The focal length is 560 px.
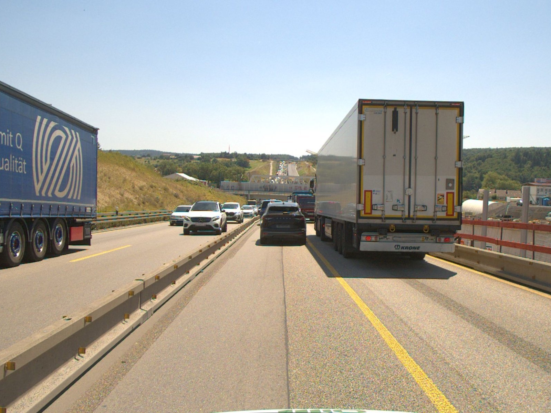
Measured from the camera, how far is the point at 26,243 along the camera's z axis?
45.3ft

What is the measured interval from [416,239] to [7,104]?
9.79 meters

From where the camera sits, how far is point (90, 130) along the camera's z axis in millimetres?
18018

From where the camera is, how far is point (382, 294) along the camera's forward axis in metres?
9.71

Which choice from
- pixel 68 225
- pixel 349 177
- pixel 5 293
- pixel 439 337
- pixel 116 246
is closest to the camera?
pixel 439 337

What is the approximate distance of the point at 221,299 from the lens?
29.4 feet

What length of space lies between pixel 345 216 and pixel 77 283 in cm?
786

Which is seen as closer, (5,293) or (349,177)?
(5,293)

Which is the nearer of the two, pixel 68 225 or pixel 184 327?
pixel 184 327

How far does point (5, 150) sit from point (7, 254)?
242 centimetres

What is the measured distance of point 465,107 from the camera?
1305 cm

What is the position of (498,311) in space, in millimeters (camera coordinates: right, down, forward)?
(3302, 1490, 8140)

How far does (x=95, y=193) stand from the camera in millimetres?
18615

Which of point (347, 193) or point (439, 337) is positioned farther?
point (347, 193)

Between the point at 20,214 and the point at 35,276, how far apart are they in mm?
2302

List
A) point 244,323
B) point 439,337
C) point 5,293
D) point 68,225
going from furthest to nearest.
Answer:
point 68,225, point 5,293, point 244,323, point 439,337

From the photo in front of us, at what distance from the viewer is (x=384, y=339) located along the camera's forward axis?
632 centimetres

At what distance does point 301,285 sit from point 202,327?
12.7 ft

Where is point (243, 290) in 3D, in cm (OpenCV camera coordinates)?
(-57, 142, 992)

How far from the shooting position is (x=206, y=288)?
403 inches

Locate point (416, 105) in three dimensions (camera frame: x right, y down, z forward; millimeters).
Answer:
(3315, -2265, 12941)

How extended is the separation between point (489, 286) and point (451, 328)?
424cm

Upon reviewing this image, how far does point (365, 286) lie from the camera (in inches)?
419
